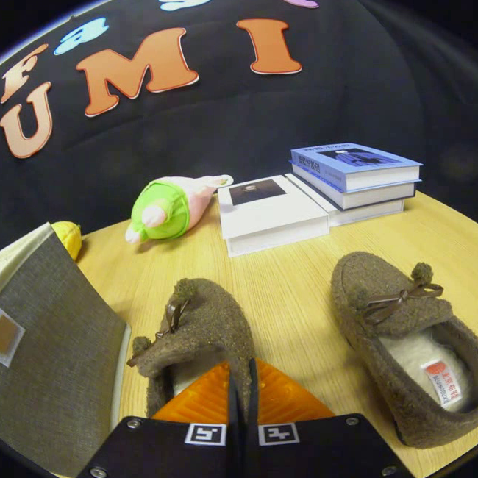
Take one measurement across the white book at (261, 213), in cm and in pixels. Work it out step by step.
Real size: about 16.1 cm
Opposite edges: (221, 223), (314, 202)
Size in the image = sqrt((314 - 221)^2 + (223 - 202)^2) = 95 px
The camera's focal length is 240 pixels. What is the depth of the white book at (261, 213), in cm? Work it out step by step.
Distance = focal length * real size / size in the image = 240 * 16.1 / 95 = 40.7 cm
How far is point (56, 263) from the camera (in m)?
0.17
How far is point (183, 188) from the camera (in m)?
0.40
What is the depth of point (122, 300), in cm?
32.4
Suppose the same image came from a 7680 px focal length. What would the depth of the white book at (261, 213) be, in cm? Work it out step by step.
Distance = focal length * real size / size in the image = 7680 * 16.1 / 95 = 1301.6 cm
